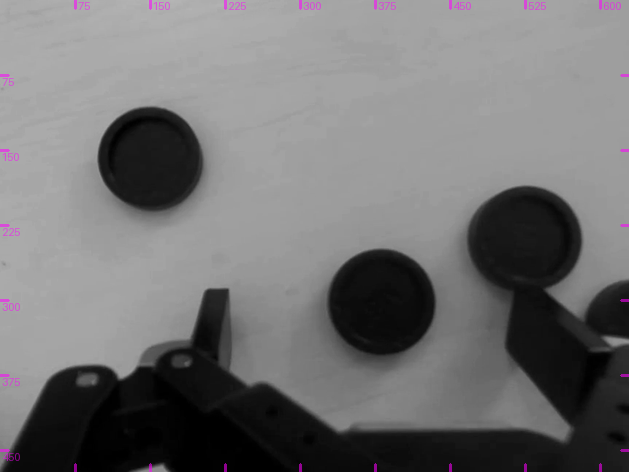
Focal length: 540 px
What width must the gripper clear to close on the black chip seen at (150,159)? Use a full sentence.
From the image, the width of the black chip seen at (150,159) is estimated at 1.2 inches.
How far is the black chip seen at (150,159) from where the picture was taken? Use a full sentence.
The black chip seen at (150,159) sits 6.4 inches from the camera.
